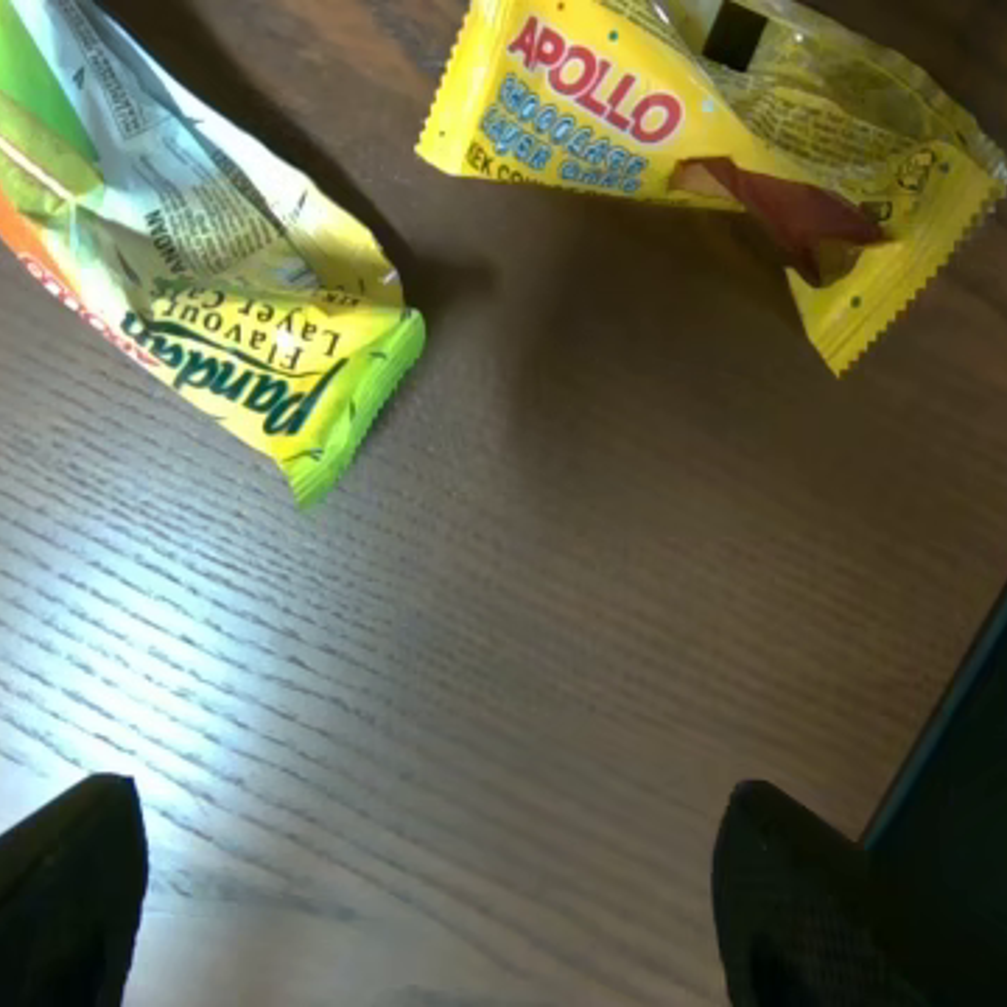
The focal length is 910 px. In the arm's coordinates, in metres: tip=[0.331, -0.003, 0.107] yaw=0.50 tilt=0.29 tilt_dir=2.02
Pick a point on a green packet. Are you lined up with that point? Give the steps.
Green packet: at (166, 225)
Where the gripper would land: (414, 569)
Offset right in the image ≈ -0.048 m
Offset up in the image ≈ 0.073 m
Image right, in the arm's axes = (cos(yaw), sin(yaw)) = (cos(0.50), sin(0.50)) = (0.878, 0.479)
Image up, in the arm's axes = (-sin(yaw), cos(yaw)) = (-0.479, 0.878)
Move = offset right · image right + offset up · image up = -0.048 · (0.878, 0.479) + 0.073 · (-0.479, 0.878) = (-0.077, 0.041) m
Target = tip + move = (0.331, -0.003) + (-0.077, 0.041) = (0.254, 0.038) m
Length of the move = √((-0.077)² + 0.041²) = 0.087 m
Lined up (within 0.02 m)? 0.087 ≥ 0.02, so no
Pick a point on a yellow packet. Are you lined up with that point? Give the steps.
Yellow packet: at (793, 127)
Where the gripper would land: (414, 569)
Offset right in the image ≈ 0.067 m
Offset up in the image ≈ 0.090 m
Image right, in the arm's axes = (cos(yaw), sin(yaw)) = (cos(0.50), sin(0.50)) = (0.878, 0.479)
Image up, in the arm's axes = (-sin(yaw), cos(yaw)) = (-0.479, 0.878)
Move = offset right · image right + offset up · image up = 0.067 · (0.878, 0.479) + 0.090 · (-0.479, 0.878) = (0.016, 0.111) m
Target = tip + move = (0.331, -0.003) + (0.016, 0.111) = (0.347, 0.108) m
Length of the move = √(0.016² + 0.111²) = 0.112 m
Lined up (within 0.02 m)? 0.112 ≥ 0.02, so no
